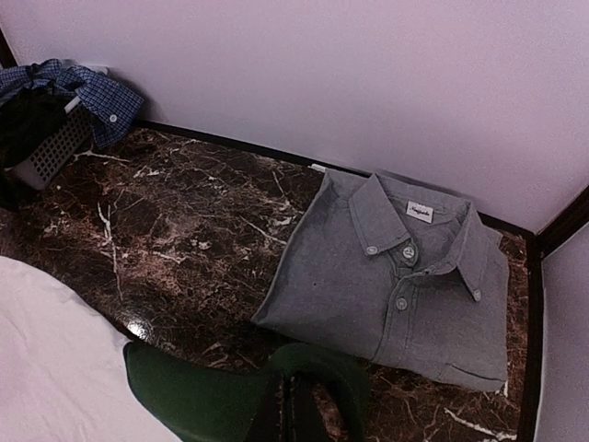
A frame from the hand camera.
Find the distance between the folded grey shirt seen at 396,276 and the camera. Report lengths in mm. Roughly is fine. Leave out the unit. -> 303
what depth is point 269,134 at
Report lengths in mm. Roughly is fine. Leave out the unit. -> 482
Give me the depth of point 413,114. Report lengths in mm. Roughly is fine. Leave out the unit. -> 364
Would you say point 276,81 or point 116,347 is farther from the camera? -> point 276,81
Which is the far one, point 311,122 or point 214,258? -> point 311,122
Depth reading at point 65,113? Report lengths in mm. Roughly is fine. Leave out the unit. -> 383
